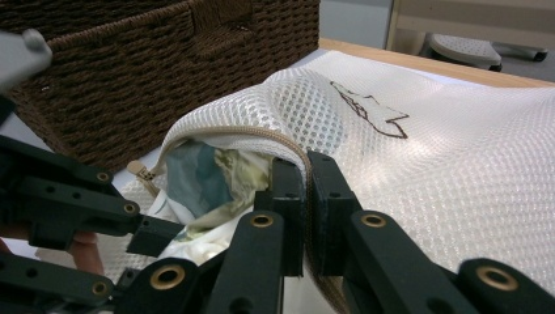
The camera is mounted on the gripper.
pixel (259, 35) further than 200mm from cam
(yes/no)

yes

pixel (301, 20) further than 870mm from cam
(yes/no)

no

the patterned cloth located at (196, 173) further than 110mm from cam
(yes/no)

yes

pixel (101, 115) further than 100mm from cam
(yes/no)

yes

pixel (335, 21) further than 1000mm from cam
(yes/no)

yes

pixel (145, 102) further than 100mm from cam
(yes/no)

yes

